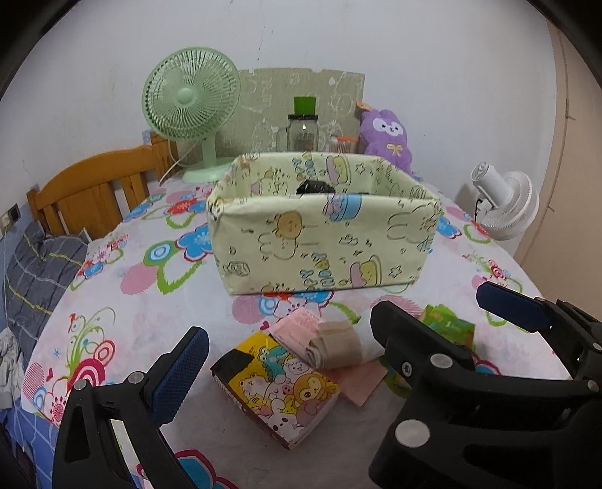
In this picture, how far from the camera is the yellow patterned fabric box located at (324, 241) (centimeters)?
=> 18.1
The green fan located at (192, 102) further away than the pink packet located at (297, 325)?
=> Yes
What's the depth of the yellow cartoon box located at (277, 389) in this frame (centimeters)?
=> 12.4
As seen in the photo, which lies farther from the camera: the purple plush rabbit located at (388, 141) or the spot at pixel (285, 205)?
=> purple plush rabbit located at (388, 141)
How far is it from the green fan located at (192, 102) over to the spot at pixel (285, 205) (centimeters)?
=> 38.2
